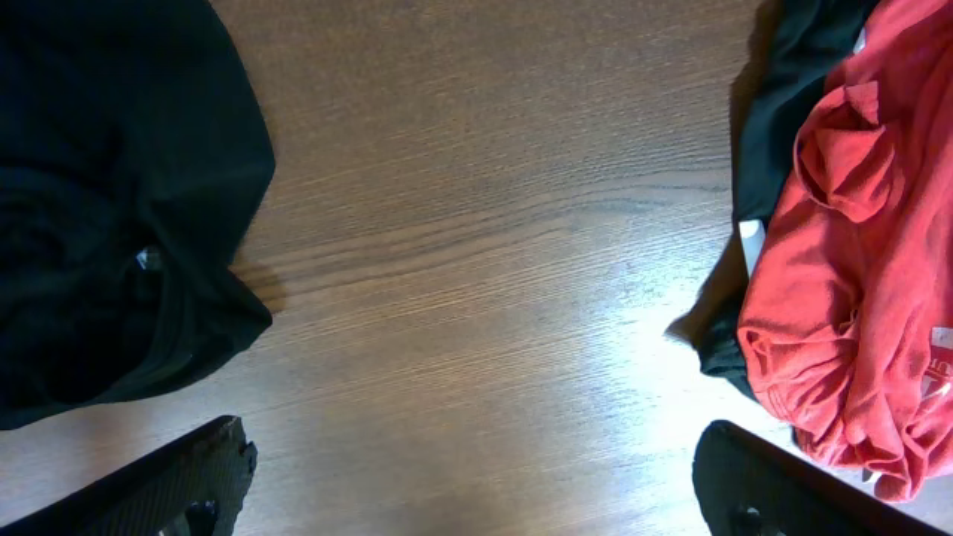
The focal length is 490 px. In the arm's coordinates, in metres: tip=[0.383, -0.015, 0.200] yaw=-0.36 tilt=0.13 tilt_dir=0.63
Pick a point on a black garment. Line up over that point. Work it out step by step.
Black garment: pixel (137, 161)
Spot straight below the gripper: (450, 215)
Gap right in the image ≈ -0.170 m
Gap up in the image ≈ 0.035 m
Image right, in the arm's axes = (cos(yaw), sin(yaw)) = (cos(-0.36), sin(-0.36)) = (0.936, -0.352)
Image up, in the arm's axes = (-sin(yaw), cos(yaw)) = (0.352, 0.936)
Move = gap right * image right + gap up * image up = -0.170 * (0.936, -0.352) + 0.035 * (0.352, 0.936) = (-0.147, 0.093) m
New position = tip + move = (0.383, -0.015) + (-0.147, 0.093) = (0.236, 0.078) m
Distance to move = sqrt((-0.147)^2 + 0.093^2) = 0.174 m
Lined up to begin with (within 0.02 m)? 0.174 >= 0.02, so no
